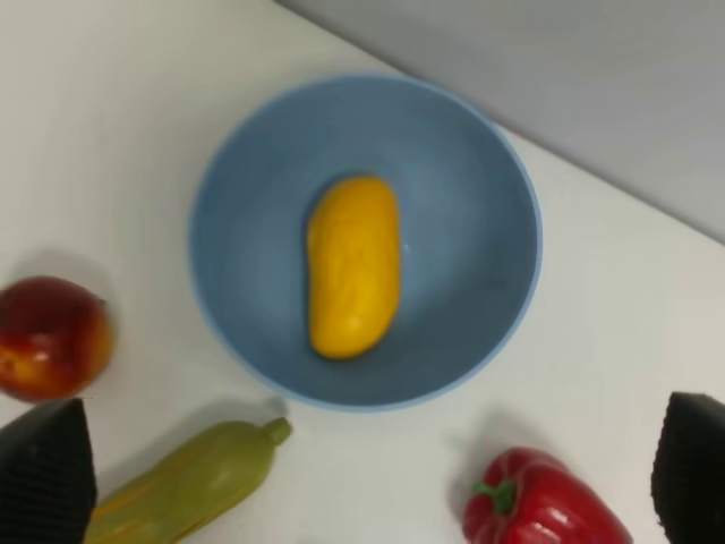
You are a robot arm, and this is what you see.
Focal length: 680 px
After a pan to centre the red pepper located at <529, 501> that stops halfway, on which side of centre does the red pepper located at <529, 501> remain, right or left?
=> right
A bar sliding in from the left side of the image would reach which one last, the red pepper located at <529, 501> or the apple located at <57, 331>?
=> the red pepper
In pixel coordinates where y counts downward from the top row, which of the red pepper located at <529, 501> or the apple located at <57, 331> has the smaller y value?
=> the apple
